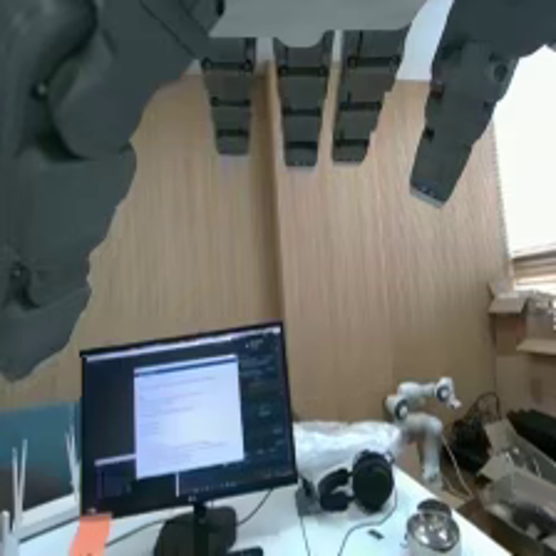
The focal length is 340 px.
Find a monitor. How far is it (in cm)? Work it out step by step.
Location: (192, 415)
Edge pixels: (84, 437), (290, 405)
Size in the image = sqrt((290 - 84)^2 + (437 - 405)^2) = 208 px
Physical size ≈ 53.2 cm
Distance from the camera = focal length * physical size / size in the image = 340 * 53.2 / 208 = 87.0 cm
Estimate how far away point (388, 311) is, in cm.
282.2
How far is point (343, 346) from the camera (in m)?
2.670
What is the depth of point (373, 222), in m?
2.881
